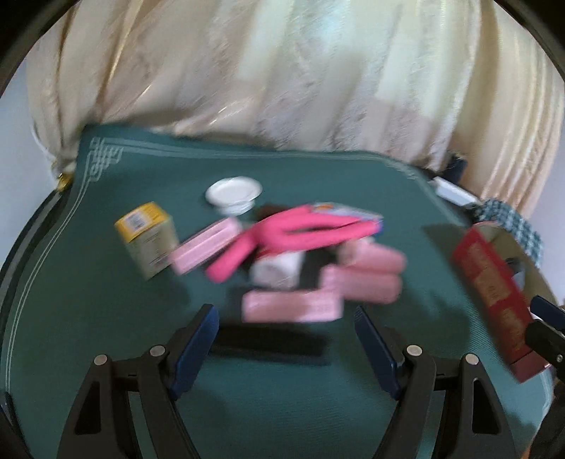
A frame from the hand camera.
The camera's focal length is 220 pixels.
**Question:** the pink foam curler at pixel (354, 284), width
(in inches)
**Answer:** It measures about 1.0 in.

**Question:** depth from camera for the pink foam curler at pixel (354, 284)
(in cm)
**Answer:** Close to 17.8 cm.

